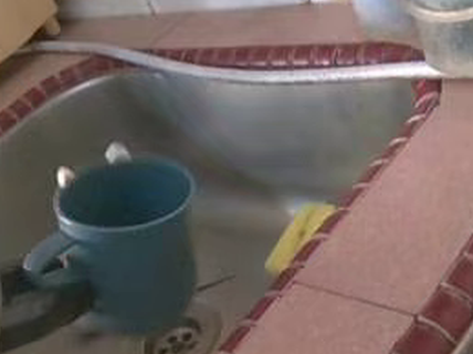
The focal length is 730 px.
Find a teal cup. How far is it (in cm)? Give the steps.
Location: (123, 239)
Edges: (35, 246), (192, 246)
Size in pixels = 192 − 35 = 157 px
Actual size ≈ 9.1 cm
Distance from the camera = focal length × actual size ÷ size in pixels = 730 × 9.1 ÷ 157 = 42.3 cm
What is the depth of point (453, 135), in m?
0.372
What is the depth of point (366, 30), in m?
0.487
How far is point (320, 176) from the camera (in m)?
0.570
